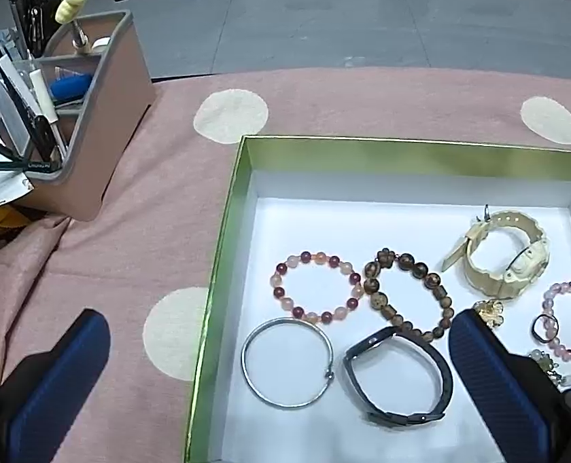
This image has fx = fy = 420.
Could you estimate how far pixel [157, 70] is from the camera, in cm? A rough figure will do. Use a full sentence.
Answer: Pixel [157, 70] is at a depth of 113 centimetres.
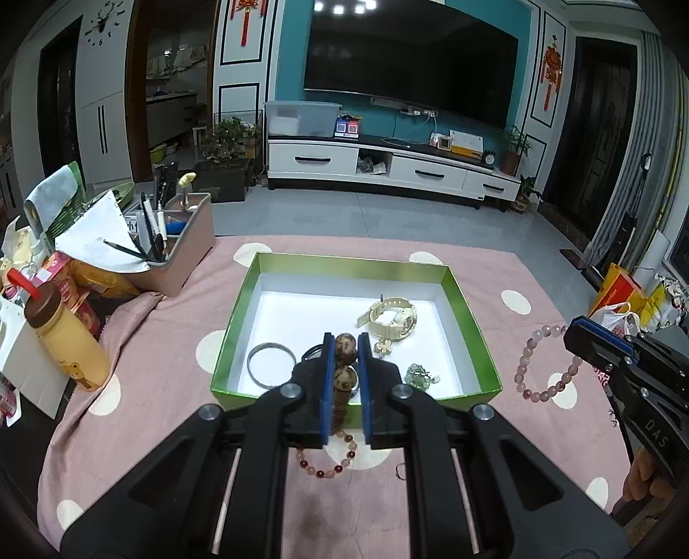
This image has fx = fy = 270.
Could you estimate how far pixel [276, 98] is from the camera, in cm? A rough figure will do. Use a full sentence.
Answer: Pixel [276, 98] is at a depth of 161 centimetres.
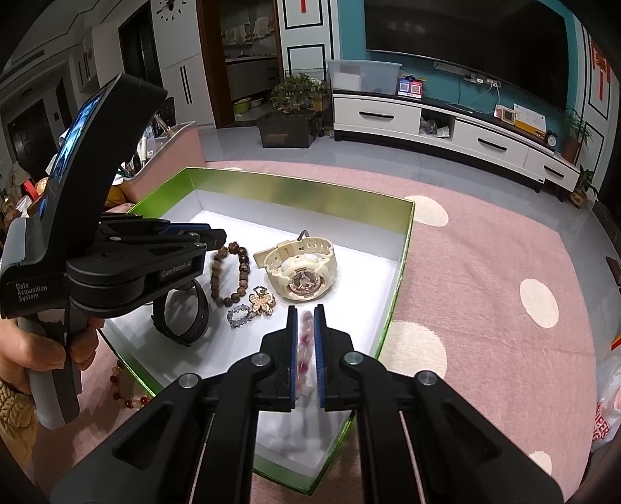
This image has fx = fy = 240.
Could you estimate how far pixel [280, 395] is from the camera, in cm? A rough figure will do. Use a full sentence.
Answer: Pixel [280, 395] is at a depth of 6 centimetres.
